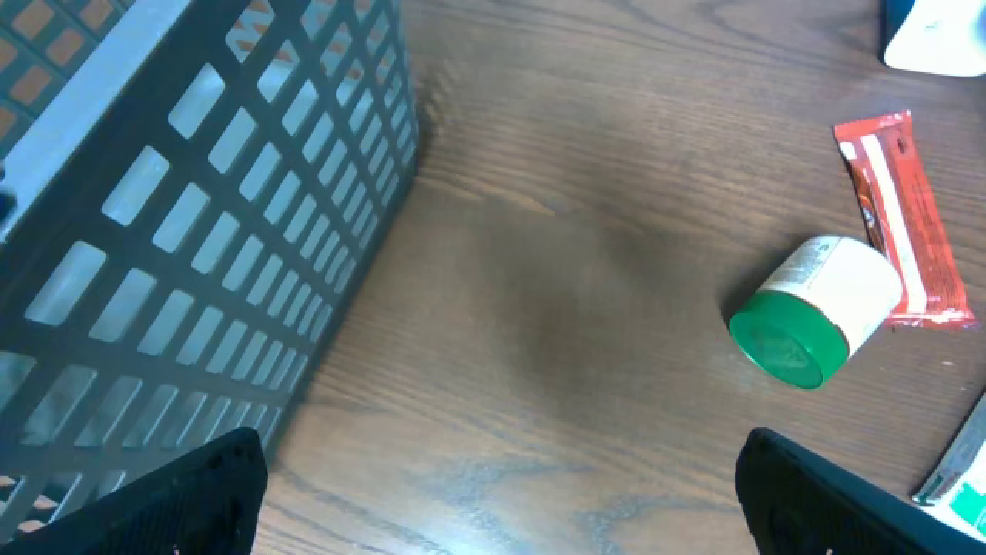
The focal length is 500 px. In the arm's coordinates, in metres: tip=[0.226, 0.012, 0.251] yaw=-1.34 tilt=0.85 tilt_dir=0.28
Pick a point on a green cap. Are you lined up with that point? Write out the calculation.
Green cap: at (781, 330)
Spot straight below the gripper: (517, 475)
Gap right in the image: about 0.162 m
Gap up in the image: about 0.081 m
Image right, in the arm's axes = (cos(yaw), sin(yaw)) = (cos(-1.34), sin(-1.34)) = (0.229, -0.973)
Image up, in the arm's axes = (-sin(yaw), cos(yaw)) = (0.973, 0.229)
Move = gap right * image right + gap up * image up = 0.162 * (0.229, -0.973) + 0.081 * (0.973, 0.229) = (0.116, -0.139) m
Target = tip + move = (0.226, 0.012) + (0.116, -0.139) = (0.342, -0.127) m
Distance to move = sqrt(0.116^2 + (-0.139)^2) = 0.181 m
Lined up (within 0.02 m)? 0.181 >= 0.02, so no
